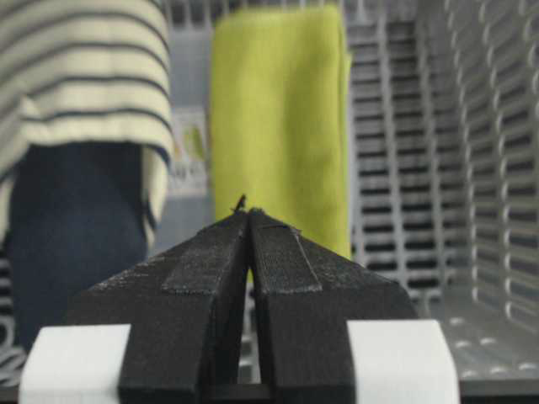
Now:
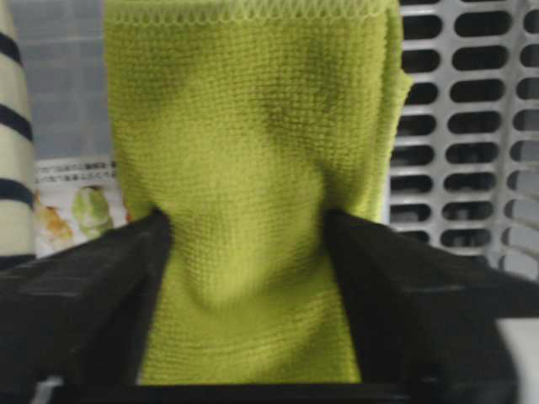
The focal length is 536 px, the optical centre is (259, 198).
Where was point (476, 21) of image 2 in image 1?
[403, 112]
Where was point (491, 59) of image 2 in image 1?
[415, 132]
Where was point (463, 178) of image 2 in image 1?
[410, 205]
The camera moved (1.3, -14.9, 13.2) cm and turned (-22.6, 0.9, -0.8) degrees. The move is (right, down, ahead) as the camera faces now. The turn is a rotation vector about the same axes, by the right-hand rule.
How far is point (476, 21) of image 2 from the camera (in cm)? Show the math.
In image 1: (403, 112)
Lens distortion: small
Without the rotation = (403, 112) rotated by (22.6, -0.9, 0.8) degrees = (419, -130)
Disparity in y = -130 − 21 = -151 px
Pixels from centre = -130 − 198 = -328 px
Depth = (focal length × move down − pixels from centre × move ahead) ÷ disparity = (536 × (-14.9) − (-328) × 13.2) ÷ (-151) = (-7986.4 − (-4329.6)) ÷ (-151) = -3656.8 ÷ (-151) = 24.2 cm
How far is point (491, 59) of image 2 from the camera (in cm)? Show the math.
In image 1: (415, 132)
Lens distortion: small
Without the rotation = (415, 132) rotated by (22.6, -0.9, 0.8) degrees = (430, -103)
Disparity in y = -103 − 59 = -162 px
Pixels from centre = -103 − 198 = -301 px
Depth = (focal length × move down − pixels from centre × move ahead) ÷ disparity = (536 × (-14.9) − (-301) × 13.2) ÷ (-162) = (-7986.4 − (-3973.2)) ÷ (-162) = -4013.2 ÷ (-162) = 24.8 cm
